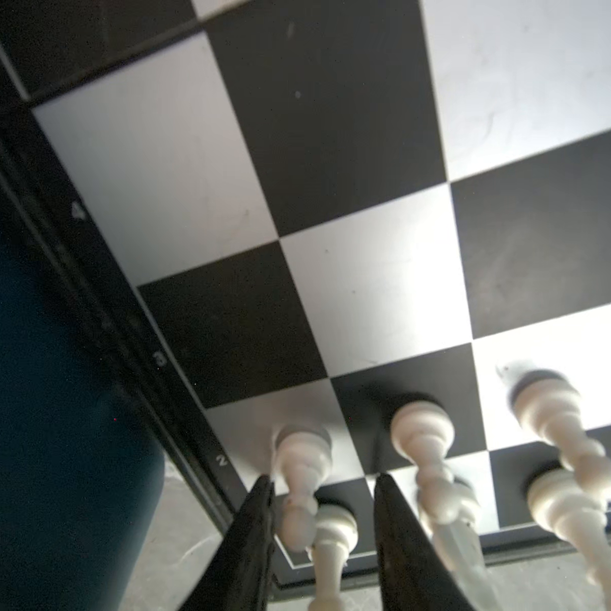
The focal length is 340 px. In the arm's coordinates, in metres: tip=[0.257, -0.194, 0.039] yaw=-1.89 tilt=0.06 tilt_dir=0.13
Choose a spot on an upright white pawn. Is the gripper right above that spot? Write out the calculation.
Upright white pawn: at (302, 460)
Where the gripper would land: (323, 473)
Gap right in the picture ≈ -0.006 m
Gap up in the picture ≈ 0.012 m
Picture right, in the arm's axes = (cos(yaw), sin(yaw)) = (cos(-1.89), sin(-1.89)) = (-0.314, -0.949)
Picture up, in the arm's axes = (-sin(yaw), cos(yaw)) = (0.949, -0.314)
Move = gap right × picture right + gap up × picture up = -0.006 × (-0.314, -0.949) + 0.012 × (0.949, -0.314) = (0.013, 0.002) m
Goal = tip + move = (0.257, -0.194) + (0.013, 0.002) = (0.270, -0.192) m
Distance to move = √(0.013² + 0.002²) = 0.013 m
Lined up (within 0.02 m)? 0.013 < 0.02, so yes
